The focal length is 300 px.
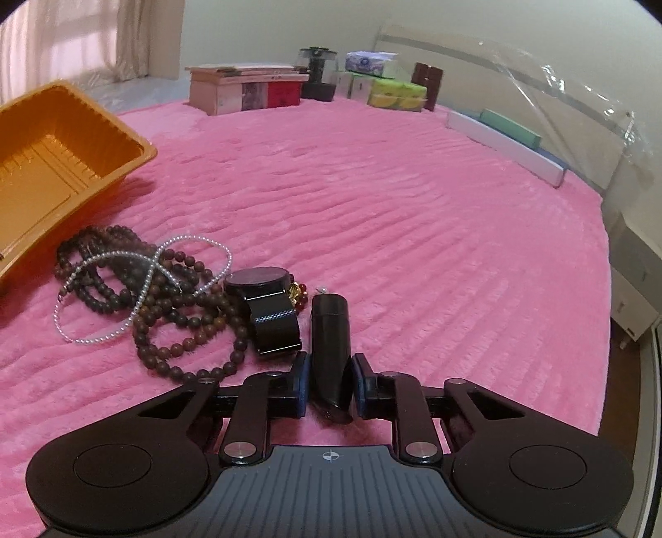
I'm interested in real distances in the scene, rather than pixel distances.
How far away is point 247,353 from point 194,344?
3.0cm

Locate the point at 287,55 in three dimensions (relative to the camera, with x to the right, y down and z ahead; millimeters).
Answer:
(-218, -1174, 1251)

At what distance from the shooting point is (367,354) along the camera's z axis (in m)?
0.177

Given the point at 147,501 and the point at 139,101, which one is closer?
the point at 147,501

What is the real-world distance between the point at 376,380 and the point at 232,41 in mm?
1536

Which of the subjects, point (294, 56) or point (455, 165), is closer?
point (455, 165)

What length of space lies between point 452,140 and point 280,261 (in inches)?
23.72

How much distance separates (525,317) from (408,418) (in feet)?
0.693

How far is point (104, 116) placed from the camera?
0.226 meters

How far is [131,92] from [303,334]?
116.4 cm

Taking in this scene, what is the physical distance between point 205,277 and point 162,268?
3.0 centimetres

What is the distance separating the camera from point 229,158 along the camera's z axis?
34.8 cm

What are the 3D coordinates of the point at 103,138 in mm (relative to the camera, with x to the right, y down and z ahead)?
(-245, -158, 238)

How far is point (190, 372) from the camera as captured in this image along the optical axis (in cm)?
14.6

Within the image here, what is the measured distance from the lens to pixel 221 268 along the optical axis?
0.676 feet

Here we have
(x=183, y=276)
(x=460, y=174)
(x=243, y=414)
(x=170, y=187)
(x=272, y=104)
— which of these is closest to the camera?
(x=243, y=414)

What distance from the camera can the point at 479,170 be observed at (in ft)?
1.610

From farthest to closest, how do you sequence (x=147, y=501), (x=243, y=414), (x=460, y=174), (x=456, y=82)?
(x=456, y=82)
(x=460, y=174)
(x=243, y=414)
(x=147, y=501)

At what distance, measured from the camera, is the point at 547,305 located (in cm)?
24.0

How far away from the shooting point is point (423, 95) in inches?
32.74

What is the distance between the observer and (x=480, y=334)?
20.1cm

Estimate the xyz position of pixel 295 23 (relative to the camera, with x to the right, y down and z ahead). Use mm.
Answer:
(-176, -1326, 1142)

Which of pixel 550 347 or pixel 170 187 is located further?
pixel 170 187
